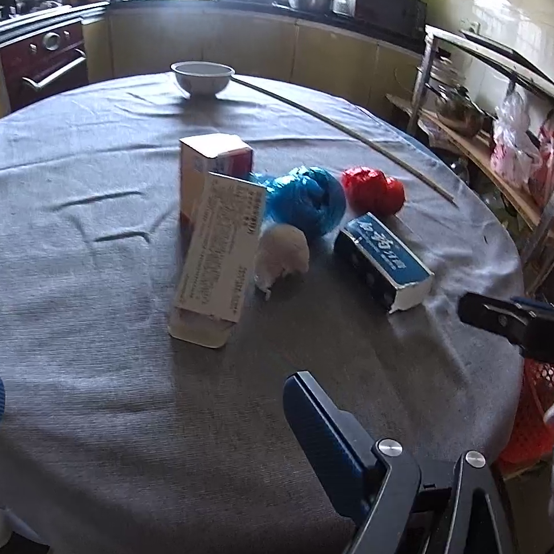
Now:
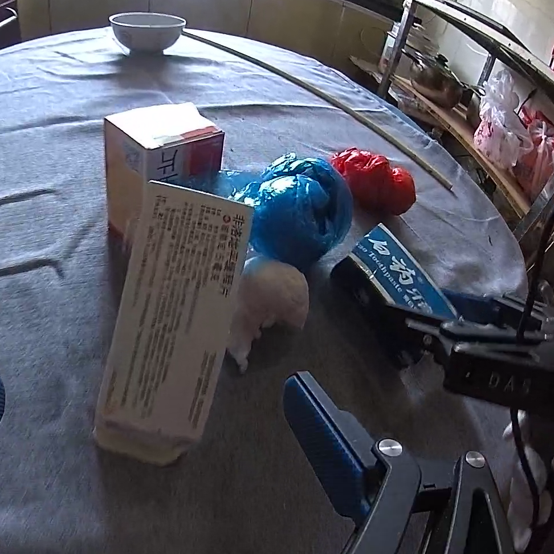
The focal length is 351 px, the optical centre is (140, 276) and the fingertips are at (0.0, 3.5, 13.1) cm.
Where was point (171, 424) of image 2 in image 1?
[220, 311]
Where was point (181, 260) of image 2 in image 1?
[225, 214]
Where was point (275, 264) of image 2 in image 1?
[284, 226]
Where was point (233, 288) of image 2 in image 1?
[256, 233]
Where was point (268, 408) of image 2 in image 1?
[284, 324]
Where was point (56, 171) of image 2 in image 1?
[140, 180]
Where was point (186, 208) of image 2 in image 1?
[228, 186]
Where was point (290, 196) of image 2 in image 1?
[292, 185]
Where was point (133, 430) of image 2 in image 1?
[196, 315]
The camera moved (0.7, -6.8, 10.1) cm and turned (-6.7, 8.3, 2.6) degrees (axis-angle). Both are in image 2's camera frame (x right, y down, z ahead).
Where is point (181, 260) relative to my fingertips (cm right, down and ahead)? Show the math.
Match in image 1: (225, 214)
Lens distortion: small
Corrected for the turn = (225, 214) rotated by (6.7, -8.3, -2.6) degrees = (170, 170)
Parallax in y = 170 - 260 = -90 px
Pixels from centre = 170 - 276 = -106 px
Depth = (focal length * move down - pixels from centre * move ahead) / parallax = (351 * (-6.8) - (-106) * 10.1) / (-90) = (-2386.8 - (-1070.6)) / (-90) = -1316.2 / (-90) = 14.6 cm
Right of the camera = (x - centre x) * depth / focal length = (181 - 140) * 14.6 / 351 = 1.7 cm
Down from the camera = (y - centre y) * depth / focal length = (260 - 276) * 14.6 / 351 = -0.7 cm
From the fingertips = (right, down, depth) - fingertips = (1.7, -0.7, 14.6) - (0.0, 3.5, 13.1) = (1.7, -4.2, 1.5) cm
Between the fingers? no
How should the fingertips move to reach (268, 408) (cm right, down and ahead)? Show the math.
Match in image 1: (284, 324)
Lens distortion: too large to triangulate
Depth by eye: about 16.5 cm
Right of the camera: about 6.6 cm
Down from the camera: about 6.9 cm
From the fingertips = (right, down, depth) - fingertips = (6.6, 6.9, 16.5) - (0.0, 3.5, 13.1) = (6.6, 3.4, 3.4) cm
Between the fingers? no
